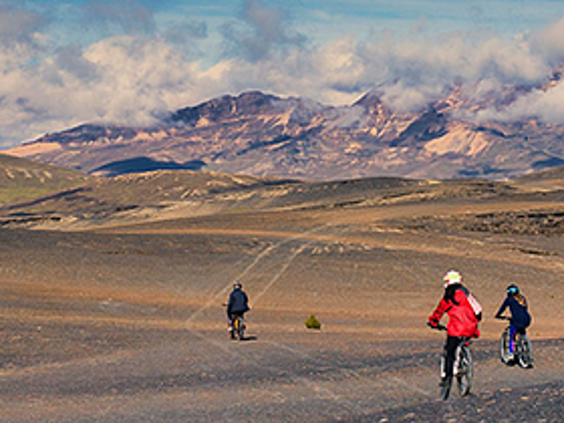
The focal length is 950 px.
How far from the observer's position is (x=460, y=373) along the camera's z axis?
17.1 metres

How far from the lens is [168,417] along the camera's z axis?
17.2 m

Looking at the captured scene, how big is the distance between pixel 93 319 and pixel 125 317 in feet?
6.56

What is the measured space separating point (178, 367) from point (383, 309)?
21.5m

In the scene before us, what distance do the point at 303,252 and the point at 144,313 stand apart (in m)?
25.6

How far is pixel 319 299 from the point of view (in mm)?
47884

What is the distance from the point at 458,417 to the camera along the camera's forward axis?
46.5 feet

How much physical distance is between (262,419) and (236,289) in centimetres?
1479

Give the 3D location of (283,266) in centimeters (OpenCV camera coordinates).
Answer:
(2, 340, 5912)

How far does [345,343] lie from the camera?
29.8m

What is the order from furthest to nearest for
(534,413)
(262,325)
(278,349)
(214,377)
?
(262,325), (278,349), (214,377), (534,413)

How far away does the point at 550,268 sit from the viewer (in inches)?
2335

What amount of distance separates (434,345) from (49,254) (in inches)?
1461

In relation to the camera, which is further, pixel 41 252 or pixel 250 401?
pixel 41 252

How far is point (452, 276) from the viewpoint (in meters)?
16.8

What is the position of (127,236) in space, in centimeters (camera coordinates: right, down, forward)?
(-1165, 190, 7171)

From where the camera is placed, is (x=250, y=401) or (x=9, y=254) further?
(x=9, y=254)

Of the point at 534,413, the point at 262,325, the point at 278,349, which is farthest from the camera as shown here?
the point at 262,325

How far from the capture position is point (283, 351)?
27.5 m

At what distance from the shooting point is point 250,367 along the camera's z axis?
78.4 feet

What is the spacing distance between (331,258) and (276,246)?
8.11m

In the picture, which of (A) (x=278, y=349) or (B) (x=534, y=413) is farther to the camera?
(A) (x=278, y=349)

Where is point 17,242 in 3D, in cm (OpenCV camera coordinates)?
(-1790, 212, 6382)
